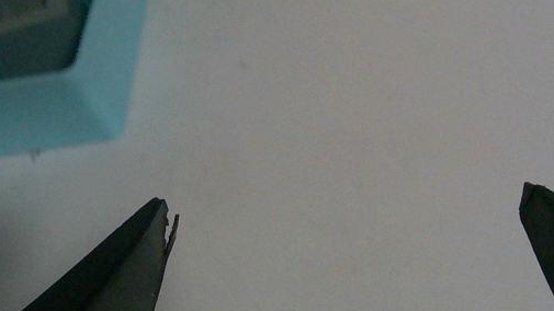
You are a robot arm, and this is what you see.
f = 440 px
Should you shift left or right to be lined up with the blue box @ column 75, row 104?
Left
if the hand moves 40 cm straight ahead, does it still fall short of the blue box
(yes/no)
No
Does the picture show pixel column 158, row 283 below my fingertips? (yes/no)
Yes
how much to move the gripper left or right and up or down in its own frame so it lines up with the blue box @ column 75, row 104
Left: 19.3 cm; down: 11.6 cm
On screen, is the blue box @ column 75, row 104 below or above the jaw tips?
Above
